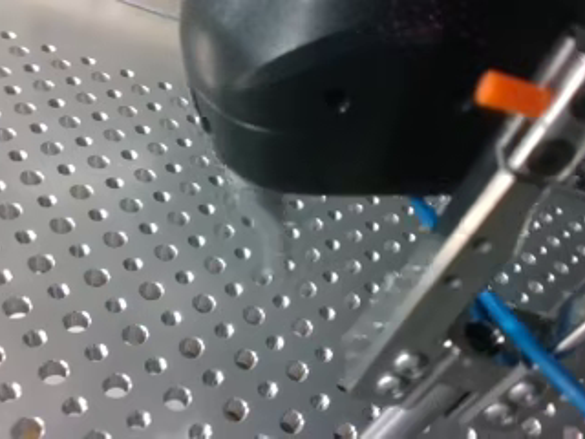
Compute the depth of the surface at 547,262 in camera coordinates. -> roughly 0.294 metres
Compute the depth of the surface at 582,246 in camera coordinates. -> roughly 0.313 metres
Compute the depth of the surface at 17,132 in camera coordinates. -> roughly 0.251 metres
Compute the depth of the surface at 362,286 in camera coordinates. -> roughly 0.246 metres
